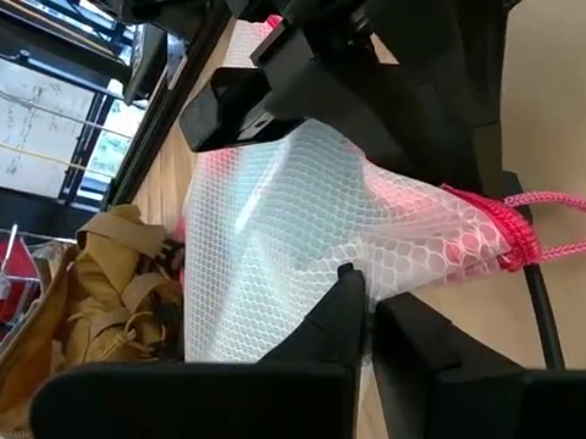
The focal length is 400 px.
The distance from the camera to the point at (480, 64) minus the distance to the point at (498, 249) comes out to 3.1 centimeters.
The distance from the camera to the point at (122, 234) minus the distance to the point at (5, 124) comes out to -305.8 centimeters.
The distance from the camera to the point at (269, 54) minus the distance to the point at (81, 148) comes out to -355.6 centimeters.
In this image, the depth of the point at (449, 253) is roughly 9.1 centimeters.
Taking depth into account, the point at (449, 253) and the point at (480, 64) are 6.5 centimeters apart.
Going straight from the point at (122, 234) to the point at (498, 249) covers 35.1 centimeters.
